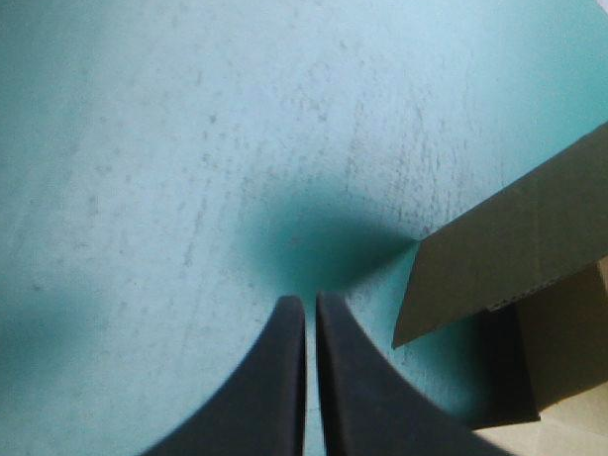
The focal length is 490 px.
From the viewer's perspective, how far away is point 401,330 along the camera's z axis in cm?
30.8

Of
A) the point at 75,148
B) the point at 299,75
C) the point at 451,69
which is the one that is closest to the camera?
the point at 75,148

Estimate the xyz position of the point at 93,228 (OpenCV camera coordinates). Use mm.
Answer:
(-91, 0, 215)

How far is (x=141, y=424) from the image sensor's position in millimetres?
218

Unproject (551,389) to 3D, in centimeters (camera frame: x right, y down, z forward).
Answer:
(17.0, 11.1, 34.8)

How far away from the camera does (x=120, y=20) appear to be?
0.23m

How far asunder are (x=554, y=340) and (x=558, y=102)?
25.0cm

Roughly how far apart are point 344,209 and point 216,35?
0.406 ft

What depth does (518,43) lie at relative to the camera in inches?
17.36

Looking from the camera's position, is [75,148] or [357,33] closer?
[75,148]

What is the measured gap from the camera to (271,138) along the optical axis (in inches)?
10.81

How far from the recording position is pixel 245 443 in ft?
0.21

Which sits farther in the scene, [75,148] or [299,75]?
[299,75]

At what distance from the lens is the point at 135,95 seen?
231 mm

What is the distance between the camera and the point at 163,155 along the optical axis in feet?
0.78

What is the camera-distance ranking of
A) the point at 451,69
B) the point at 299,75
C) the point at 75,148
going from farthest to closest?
the point at 451,69 → the point at 299,75 → the point at 75,148

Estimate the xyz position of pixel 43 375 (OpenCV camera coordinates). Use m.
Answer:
(-0.103, 0.058, 0.198)

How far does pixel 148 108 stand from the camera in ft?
0.77

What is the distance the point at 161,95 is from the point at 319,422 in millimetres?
192

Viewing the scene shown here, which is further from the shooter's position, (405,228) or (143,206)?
(405,228)

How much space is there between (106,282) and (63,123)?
72 millimetres

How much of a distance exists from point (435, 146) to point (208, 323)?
21.3 centimetres

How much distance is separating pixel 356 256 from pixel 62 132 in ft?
0.57
